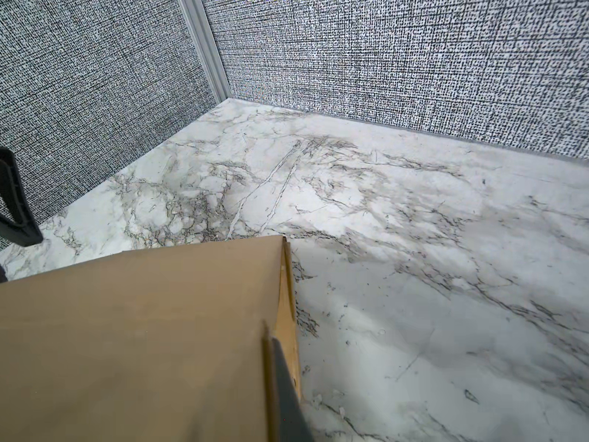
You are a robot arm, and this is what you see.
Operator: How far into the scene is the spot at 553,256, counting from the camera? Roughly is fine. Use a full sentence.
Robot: Measured from the camera, the spot at 553,256 is 25 cm away.
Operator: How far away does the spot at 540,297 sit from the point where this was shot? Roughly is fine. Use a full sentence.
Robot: Seen from the camera, the spot at 540,297 lies at a depth of 23 cm.
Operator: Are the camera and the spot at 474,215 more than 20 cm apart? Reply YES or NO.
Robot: YES
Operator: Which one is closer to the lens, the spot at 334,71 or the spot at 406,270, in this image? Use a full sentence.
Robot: Of the spot at 334,71 and the spot at 406,270, the camera is closer to the spot at 406,270.
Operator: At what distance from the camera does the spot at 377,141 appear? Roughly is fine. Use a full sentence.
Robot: As far as I can tell, the spot at 377,141 is 42 cm from the camera.
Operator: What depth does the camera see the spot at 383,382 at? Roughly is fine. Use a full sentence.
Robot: In this image, the depth of the spot at 383,382 is roughly 21 cm.
